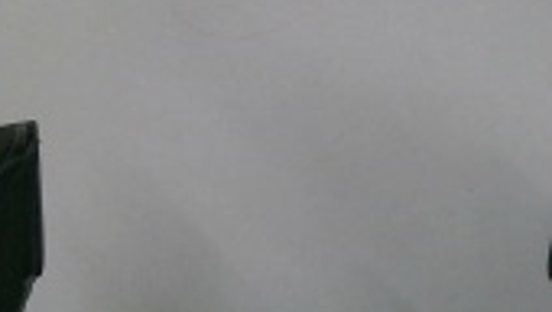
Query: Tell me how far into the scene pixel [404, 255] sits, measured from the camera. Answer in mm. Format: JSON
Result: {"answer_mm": 136}
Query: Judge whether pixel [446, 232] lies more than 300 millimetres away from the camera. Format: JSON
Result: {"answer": false}
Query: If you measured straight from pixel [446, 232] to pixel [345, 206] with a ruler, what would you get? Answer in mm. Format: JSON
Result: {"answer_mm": 20}
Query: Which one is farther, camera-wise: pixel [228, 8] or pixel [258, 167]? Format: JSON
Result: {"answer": "pixel [228, 8]"}
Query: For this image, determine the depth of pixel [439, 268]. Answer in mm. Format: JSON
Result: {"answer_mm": 134}
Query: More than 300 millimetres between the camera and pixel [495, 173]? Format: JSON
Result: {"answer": false}
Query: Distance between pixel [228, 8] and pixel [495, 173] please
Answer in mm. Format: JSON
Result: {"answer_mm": 80}
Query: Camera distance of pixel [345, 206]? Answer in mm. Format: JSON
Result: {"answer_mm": 144}
